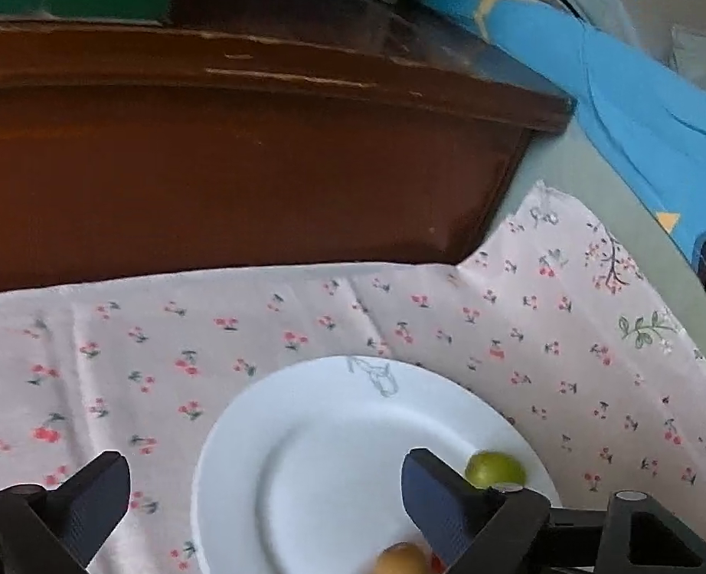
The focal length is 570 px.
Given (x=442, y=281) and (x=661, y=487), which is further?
(x=442, y=281)

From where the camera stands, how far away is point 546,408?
1.248ft

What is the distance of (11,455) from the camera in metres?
0.226

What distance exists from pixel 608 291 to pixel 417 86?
0.195 m

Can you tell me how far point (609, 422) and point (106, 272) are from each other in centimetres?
35.6

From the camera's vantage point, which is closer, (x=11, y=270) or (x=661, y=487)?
(x=11, y=270)

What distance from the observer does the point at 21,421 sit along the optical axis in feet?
0.791

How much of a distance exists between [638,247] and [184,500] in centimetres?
33.0

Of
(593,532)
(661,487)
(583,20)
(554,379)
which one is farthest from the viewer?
(583,20)

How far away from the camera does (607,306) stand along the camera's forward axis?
38.0 centimetres

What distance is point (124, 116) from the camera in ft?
0.875

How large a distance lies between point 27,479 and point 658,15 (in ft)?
3.723

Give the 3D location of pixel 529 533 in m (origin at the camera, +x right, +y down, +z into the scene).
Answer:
(0.030, 0.039, 0.084)

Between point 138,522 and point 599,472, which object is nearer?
point 138,522

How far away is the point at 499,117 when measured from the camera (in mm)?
371

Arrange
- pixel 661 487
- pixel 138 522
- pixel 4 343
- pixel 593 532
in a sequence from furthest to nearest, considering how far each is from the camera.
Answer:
1. pixel 661 487
2. pixel 4 343
3. pixel 138 522
4. pixel 593 532

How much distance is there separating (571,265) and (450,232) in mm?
103

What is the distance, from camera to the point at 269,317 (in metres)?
0.357

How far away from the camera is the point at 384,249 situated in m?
0.434

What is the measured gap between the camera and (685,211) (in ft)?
1.090

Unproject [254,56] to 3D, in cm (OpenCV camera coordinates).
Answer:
(-4.6, -11.5, 26.5)

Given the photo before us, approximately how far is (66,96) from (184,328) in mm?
150

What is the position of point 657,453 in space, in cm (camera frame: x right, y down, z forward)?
(21.5, 10.9, 34.4)
